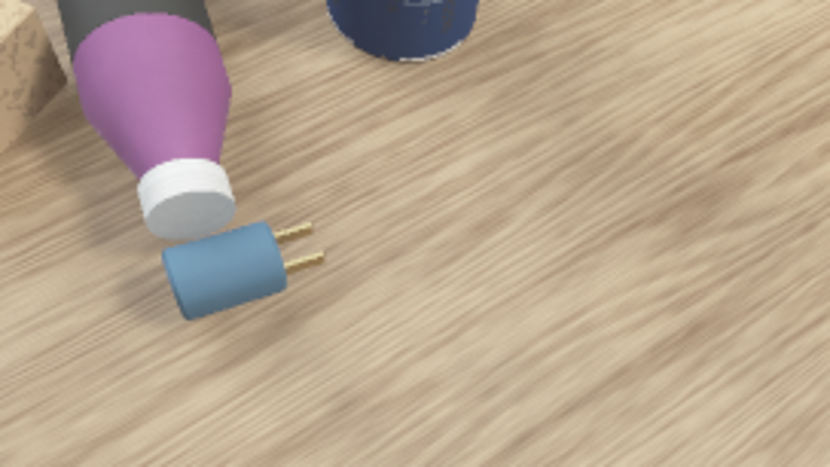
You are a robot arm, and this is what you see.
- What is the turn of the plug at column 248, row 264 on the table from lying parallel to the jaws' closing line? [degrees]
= 24
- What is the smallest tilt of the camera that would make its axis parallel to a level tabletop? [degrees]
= 60
